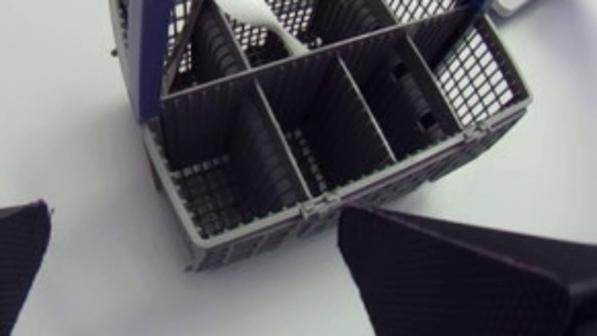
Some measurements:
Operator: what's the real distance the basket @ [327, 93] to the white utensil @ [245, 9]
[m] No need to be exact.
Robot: 0.07 m
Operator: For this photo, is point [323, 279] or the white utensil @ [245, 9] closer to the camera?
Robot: the white utensil @ [245, 9]
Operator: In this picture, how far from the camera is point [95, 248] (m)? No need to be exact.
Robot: 0.29 m
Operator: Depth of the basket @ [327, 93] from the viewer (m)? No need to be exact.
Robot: 0.28 m
